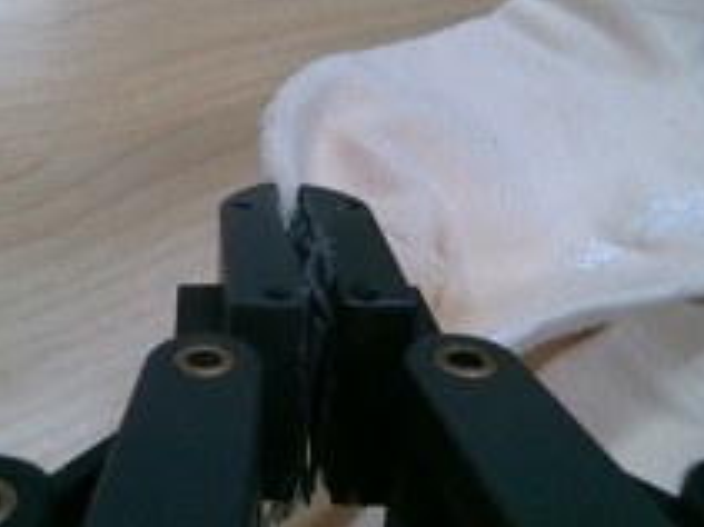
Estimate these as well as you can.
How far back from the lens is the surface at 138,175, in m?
Estimated at 0.184 meters.

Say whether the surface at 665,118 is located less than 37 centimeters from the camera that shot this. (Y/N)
Y

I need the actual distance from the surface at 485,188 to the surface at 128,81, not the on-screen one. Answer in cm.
Just about 11.6 centimeters.

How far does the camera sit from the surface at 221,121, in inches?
About 8.1 inches.

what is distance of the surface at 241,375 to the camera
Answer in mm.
The depth is 71 millimeters.

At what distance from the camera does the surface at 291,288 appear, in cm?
It's roughly 8.3 centimeters from the lens.

